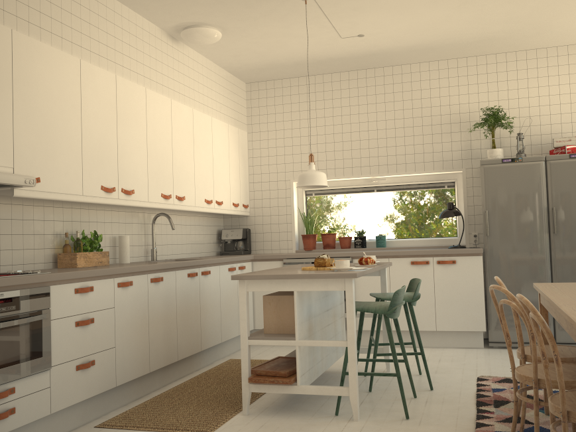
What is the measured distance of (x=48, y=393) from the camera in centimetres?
322

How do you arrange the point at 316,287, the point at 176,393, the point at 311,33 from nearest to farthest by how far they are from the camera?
the point at 316,287
the point at 176,393
the point at 311,33

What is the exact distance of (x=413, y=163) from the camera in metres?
6.17

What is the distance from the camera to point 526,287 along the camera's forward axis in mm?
5304

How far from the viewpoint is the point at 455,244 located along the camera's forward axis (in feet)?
20.2

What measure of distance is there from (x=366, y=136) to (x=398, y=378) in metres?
3.42

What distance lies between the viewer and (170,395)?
415 cm

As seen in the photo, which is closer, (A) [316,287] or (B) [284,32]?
(A) [316,287]

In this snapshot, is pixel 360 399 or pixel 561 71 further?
pixel 561 71

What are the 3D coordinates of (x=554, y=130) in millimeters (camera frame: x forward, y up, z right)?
(5750, 847, 2639)

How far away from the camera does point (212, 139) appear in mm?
5865

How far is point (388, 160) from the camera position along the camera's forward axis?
626 centimetres

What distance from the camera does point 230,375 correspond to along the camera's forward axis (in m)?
4.73

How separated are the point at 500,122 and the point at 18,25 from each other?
4.22 m

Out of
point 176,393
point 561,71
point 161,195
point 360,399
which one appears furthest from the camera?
point 561,71

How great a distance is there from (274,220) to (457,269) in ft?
7.07

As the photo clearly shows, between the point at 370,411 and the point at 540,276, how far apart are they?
2.52 m

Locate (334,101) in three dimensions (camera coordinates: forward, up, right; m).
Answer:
(6.46, 1.26, 0.51)

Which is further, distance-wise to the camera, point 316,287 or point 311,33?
point 311,33

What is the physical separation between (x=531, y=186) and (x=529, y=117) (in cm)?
90

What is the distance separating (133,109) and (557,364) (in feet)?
11.6

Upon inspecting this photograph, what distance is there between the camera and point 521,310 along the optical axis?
8.28ft

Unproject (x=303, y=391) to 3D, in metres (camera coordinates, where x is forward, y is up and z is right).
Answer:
(3.53, -1.05, 0.10)
